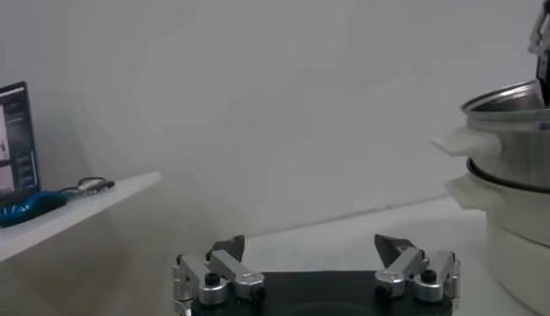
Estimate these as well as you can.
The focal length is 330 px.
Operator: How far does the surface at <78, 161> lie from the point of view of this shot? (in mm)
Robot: 797 millimetres
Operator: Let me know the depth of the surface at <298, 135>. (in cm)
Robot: 69.5 centimetres
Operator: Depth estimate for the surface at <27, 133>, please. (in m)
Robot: 0.709 metres
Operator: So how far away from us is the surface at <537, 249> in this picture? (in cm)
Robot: 28.7 centimetres
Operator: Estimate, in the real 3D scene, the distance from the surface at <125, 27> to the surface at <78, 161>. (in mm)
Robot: 334 millimetres
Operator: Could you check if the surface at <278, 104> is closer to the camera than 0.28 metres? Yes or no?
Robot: no
